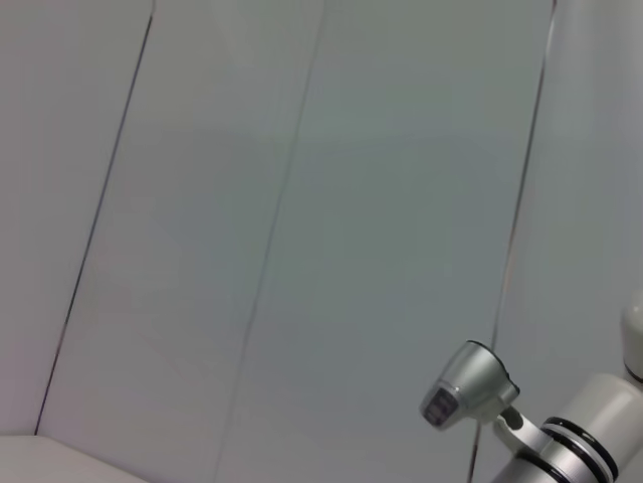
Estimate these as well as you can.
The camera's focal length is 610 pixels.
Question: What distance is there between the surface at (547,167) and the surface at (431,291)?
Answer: about 0.225m

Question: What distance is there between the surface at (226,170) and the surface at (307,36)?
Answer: about 0.269m

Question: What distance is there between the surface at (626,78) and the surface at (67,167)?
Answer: about 0.896m

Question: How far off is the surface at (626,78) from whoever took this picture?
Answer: about 0.806m

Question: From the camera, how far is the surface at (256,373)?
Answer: about 0.940m

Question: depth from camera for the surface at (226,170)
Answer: about 1.064m

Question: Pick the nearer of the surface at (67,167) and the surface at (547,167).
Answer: the surface at (547,167)

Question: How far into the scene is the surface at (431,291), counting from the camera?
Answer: about 0.850m

